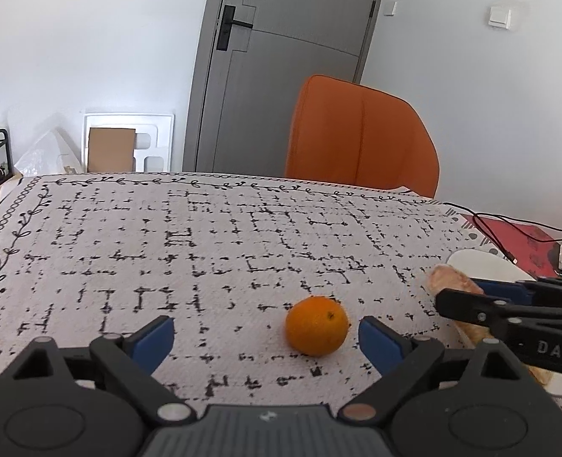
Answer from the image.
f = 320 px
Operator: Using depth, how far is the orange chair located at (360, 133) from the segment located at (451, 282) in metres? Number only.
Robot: 0.650
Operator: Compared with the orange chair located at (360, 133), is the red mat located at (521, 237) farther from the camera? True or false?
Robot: false
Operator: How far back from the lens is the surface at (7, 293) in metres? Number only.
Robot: 0.169
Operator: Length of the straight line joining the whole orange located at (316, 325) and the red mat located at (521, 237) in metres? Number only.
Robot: 0.636
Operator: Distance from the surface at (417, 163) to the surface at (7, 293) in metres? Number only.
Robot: 0.888
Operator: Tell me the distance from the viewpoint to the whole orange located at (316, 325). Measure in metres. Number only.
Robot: 0.189
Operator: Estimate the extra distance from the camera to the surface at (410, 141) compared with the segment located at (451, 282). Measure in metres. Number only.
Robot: 0.614
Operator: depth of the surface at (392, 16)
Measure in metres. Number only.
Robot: 1.297
